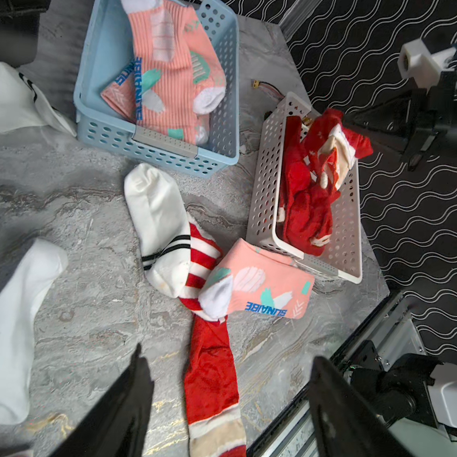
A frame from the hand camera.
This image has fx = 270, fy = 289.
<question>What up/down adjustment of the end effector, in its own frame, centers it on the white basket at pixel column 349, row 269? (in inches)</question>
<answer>8.1 inches down</answer>
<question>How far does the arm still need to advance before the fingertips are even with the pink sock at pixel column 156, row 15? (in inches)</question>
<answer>approx. 15.0 inches</answer>
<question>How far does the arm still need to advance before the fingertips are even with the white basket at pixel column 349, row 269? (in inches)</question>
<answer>approx. 13.2 inches</answer>
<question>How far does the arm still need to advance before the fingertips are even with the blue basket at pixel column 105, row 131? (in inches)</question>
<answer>approx. 10.8 inches</answer>
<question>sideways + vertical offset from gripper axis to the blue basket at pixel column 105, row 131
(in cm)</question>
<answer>15.3 centimeters to the left, then 3.1 centimeters up</answer>
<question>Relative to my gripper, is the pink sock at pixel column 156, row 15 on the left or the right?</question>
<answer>left</answer>
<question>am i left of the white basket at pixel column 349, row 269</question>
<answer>yes</answer>
